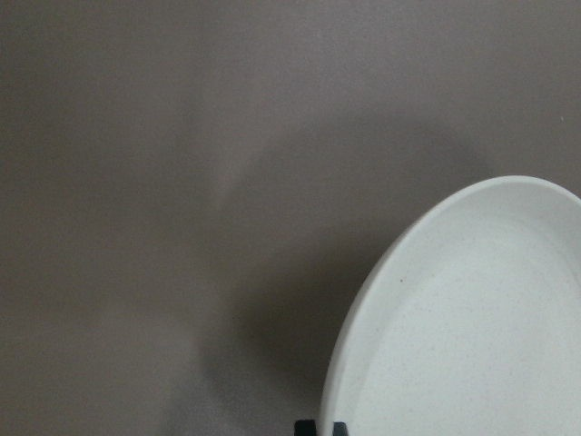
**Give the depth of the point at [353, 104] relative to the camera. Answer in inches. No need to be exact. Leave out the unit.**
8

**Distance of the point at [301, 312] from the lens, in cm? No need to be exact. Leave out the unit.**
20

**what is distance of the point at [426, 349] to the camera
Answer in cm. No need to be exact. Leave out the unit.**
19

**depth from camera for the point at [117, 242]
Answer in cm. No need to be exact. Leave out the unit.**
17

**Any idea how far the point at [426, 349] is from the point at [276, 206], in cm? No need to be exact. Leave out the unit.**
9

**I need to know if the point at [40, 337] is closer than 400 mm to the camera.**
yep

